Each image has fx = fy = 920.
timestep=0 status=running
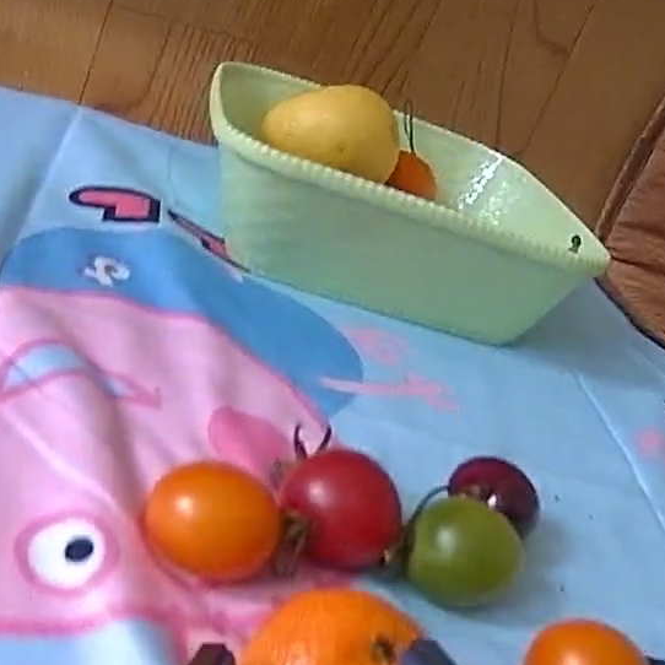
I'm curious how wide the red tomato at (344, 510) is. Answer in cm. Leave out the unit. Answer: 2.7
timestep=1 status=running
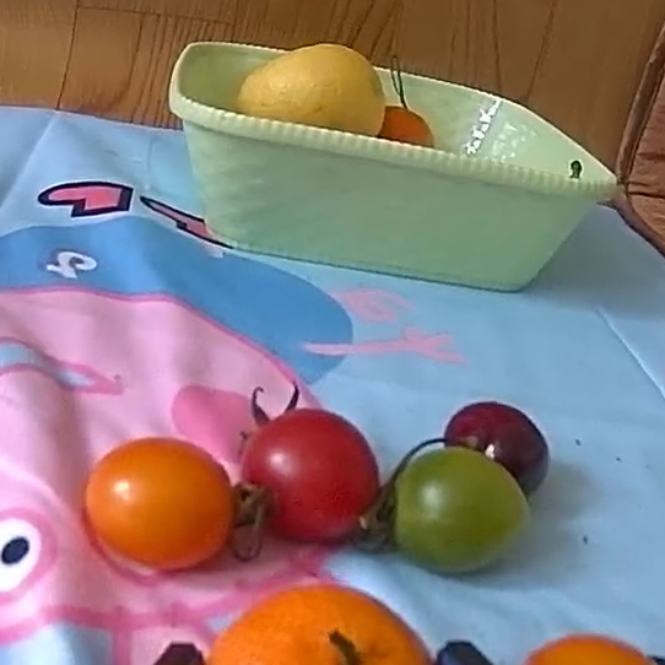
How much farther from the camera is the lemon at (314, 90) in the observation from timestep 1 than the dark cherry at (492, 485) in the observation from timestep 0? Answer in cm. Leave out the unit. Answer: 11.4
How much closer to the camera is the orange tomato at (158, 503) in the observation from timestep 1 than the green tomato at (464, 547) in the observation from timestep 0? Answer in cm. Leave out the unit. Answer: 4.7
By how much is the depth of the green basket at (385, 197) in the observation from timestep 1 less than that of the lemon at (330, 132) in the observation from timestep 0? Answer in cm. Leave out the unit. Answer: 8.0
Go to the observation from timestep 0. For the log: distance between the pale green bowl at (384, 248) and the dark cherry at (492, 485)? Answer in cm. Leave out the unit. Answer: 12.6
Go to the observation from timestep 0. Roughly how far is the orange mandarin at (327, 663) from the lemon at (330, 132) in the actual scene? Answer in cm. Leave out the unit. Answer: 29.8
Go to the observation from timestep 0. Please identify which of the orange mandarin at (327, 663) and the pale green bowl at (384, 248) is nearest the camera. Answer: orange mandarin
